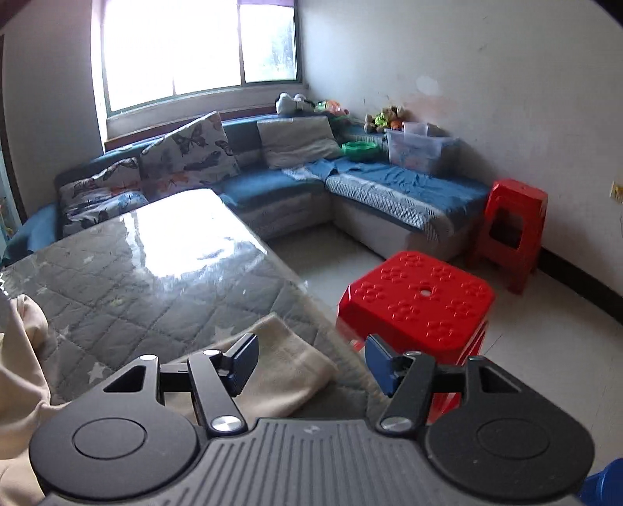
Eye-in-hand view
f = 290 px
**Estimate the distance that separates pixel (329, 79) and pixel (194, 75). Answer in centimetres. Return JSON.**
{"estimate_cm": 131.1}

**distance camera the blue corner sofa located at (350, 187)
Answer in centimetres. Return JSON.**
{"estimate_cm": 152.1}

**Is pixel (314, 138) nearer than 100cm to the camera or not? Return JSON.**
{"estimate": false}

